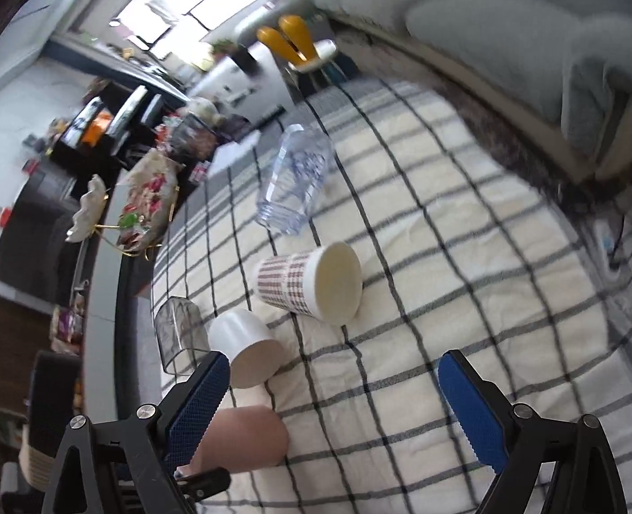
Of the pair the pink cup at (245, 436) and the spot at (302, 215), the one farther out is the spot at (302, 215).
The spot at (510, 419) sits 55 millimeters from the camera.
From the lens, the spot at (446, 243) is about 233 millimeters away.
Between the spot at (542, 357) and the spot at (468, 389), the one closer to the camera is the spot at (468, 389).
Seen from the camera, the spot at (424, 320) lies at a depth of 218 millimeters.
